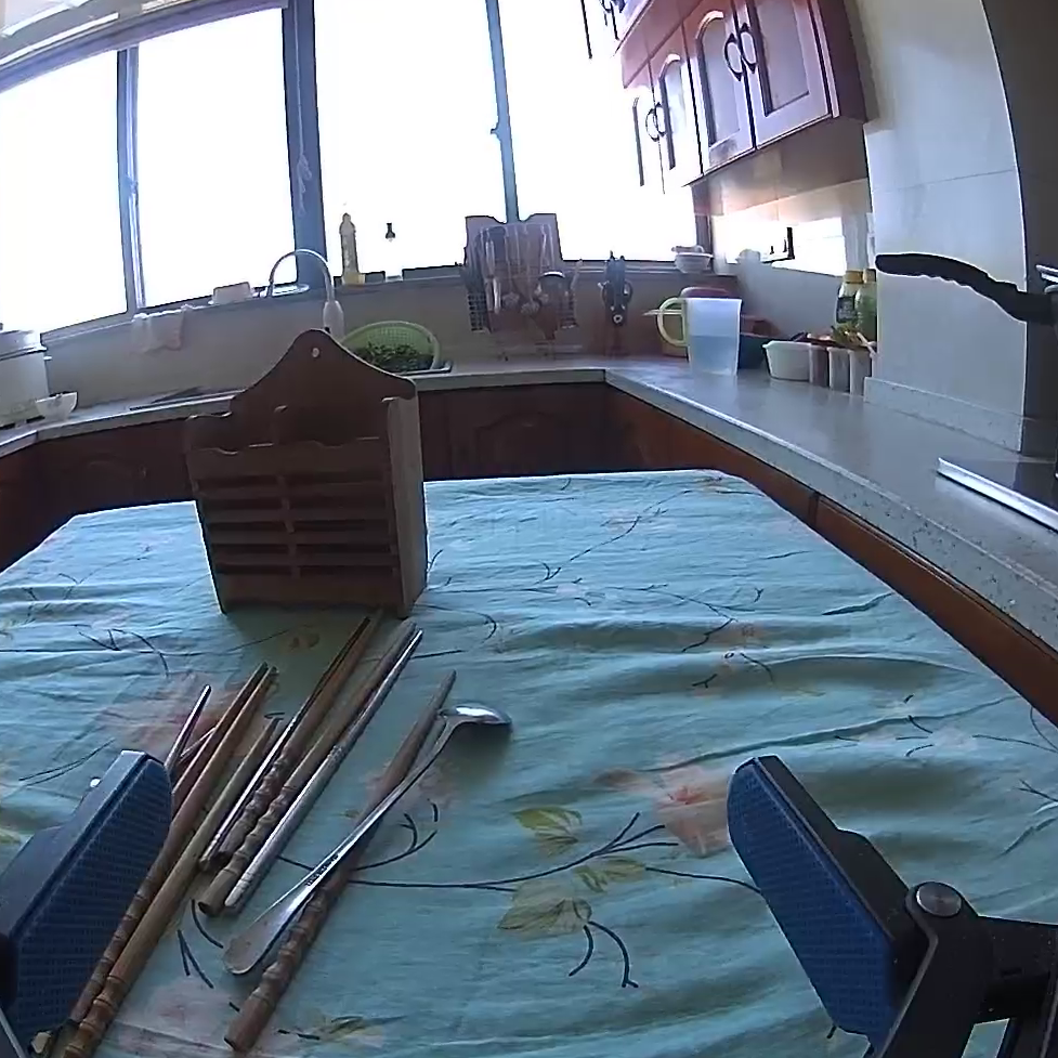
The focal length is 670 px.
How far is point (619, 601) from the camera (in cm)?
39.8
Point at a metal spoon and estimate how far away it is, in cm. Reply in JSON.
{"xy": [248, 948], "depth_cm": 18.0}
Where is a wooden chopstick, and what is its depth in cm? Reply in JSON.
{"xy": [255, 1016], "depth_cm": 15.5}
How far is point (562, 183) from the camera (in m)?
1.796
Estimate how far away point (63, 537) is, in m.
0.599
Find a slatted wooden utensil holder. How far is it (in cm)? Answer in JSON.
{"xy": [309, 479], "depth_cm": 38.8}
